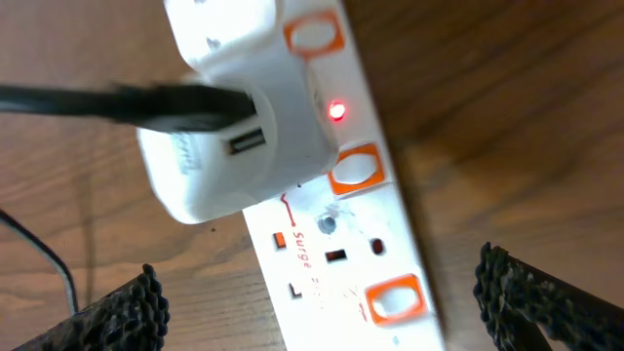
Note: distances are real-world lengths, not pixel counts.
Question: Can you measure the point at (x=307, y=91) to the point at (x=62, y=314)? A rough figure will do. Spell it out.
Answer: two hundred fifty-one millimetres

Question: Is the point at (x=21, y=24) at a shallower depth than the point at (x=320, y=303)?
Answer: no

Question: Where along the depth axis is the point at (x=383, y=129), counting from the camera? A rough figure will do. Spell it out.
Answer: one hundred forty-two millimetres

Question: Work out which of the point at (x=37, y=297) and the point at (x=226, y=186) is closer to the camera.
Answer: the point at (x=226, y=186)

Question: Where along the depth axis is the point at (x=62, y=314), counting from the camera? A rough figure will do. Spell it out.
Answer: two hundred twenty-four millimetres

Question: What is the distance between the camera and the point at (x=307, y=91)? A rough figure will do. Spell it out.
Answer: ninety-seven millimetres

